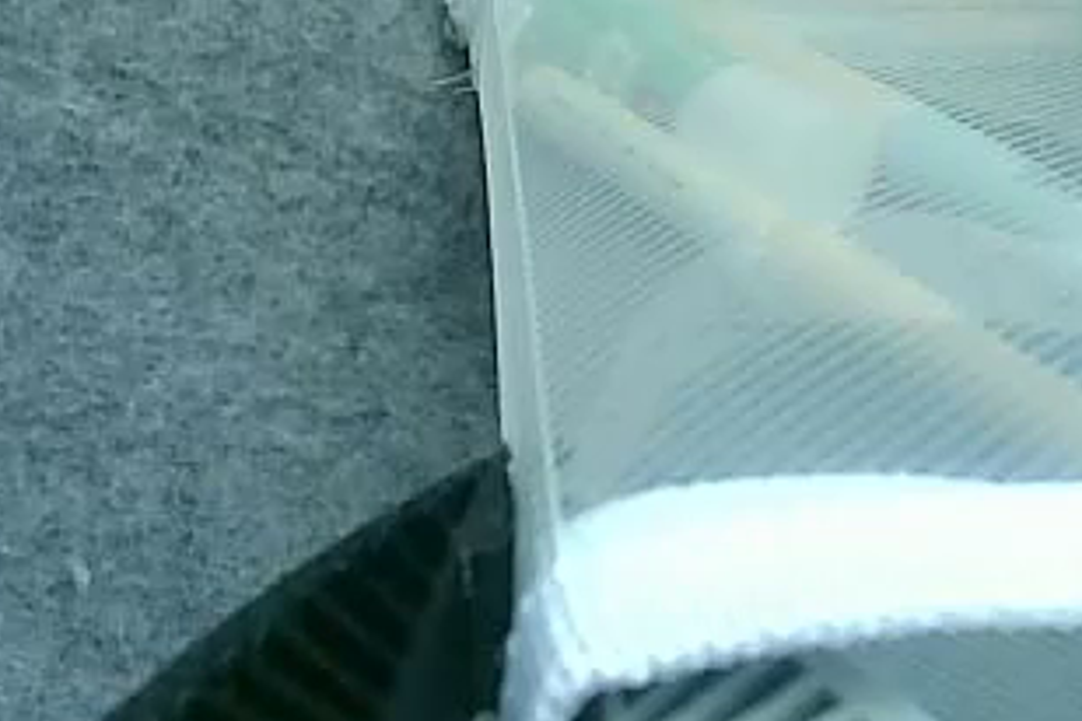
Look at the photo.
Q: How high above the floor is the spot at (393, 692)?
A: about 0.179 meters
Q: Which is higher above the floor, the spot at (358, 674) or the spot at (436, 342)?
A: the spot at (358, 674)
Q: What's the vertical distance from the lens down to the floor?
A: about 0.290 meters
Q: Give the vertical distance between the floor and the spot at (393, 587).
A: about 0.166 meters
